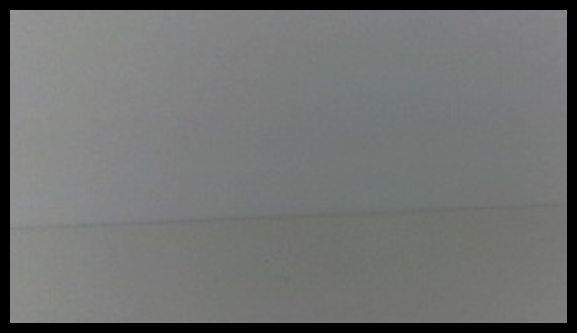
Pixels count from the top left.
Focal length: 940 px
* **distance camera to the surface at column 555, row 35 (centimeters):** 60.8
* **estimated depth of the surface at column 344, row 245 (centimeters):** 61.2
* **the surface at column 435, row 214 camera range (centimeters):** 64.7
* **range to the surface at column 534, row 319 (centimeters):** 51.0
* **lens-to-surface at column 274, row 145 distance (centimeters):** 65.0
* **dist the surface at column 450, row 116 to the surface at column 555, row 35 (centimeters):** 8.7
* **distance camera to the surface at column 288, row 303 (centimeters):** 54.8
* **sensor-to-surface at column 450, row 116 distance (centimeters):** 63.3
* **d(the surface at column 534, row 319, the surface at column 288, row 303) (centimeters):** 14.3
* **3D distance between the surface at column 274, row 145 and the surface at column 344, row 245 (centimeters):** 8.9
